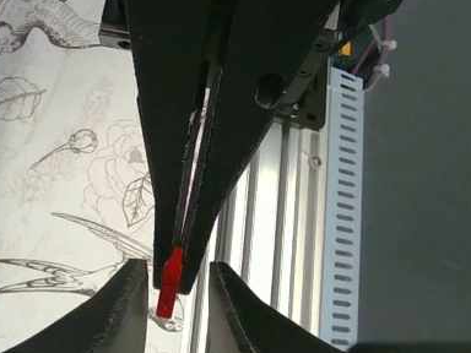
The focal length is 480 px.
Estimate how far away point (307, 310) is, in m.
0.404
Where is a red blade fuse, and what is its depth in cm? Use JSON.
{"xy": [174, 265], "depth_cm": 14.7}
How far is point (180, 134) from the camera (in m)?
0.132
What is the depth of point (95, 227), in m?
0.359
